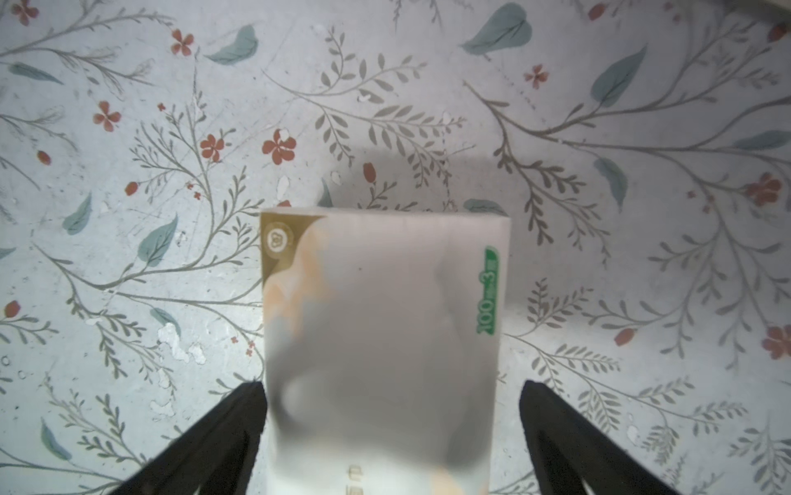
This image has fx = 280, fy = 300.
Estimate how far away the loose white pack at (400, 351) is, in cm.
9.6
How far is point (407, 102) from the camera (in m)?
0.141
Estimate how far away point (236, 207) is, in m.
0.150
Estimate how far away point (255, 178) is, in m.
0.148
